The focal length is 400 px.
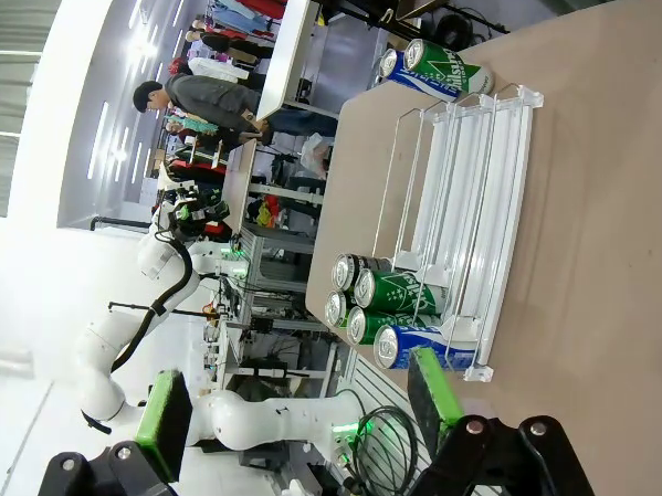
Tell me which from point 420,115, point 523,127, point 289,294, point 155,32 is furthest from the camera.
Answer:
point 155,32

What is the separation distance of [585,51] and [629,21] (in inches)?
3.00

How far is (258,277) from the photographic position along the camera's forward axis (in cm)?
257.3

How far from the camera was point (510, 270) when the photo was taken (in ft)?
1.565

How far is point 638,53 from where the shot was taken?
31.1 centimetres

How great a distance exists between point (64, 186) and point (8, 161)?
2.415 feet

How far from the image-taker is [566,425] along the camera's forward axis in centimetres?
35.2

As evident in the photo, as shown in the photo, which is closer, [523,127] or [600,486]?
[600,486]

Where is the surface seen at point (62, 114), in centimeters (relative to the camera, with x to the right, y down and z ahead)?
(-267.9, -136.0, 325.4)

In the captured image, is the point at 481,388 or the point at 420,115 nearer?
the point at 481,388

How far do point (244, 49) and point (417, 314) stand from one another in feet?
15.004

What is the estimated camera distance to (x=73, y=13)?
122.10 inches

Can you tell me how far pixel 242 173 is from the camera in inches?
96.61

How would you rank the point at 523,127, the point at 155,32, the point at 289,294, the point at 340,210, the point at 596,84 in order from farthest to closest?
1. the point at 155,32
2. the point at 289,294
3. the point at 340,210
4. the point at 523,127
5. the point at 596,84

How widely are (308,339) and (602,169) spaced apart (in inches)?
114.86

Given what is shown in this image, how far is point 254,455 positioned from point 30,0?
5293mm

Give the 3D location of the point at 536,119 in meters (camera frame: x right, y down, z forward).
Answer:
(0.265, -0.166, 0.457)

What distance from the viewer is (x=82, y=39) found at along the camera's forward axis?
10.495 feet

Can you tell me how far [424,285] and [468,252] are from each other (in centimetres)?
7.7

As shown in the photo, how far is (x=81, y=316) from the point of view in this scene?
351.0cm

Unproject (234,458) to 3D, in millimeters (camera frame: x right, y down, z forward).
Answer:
(-882, 1938, 3286)

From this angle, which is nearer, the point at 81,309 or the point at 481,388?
the point at 481,388

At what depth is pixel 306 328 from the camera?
112.51 inches
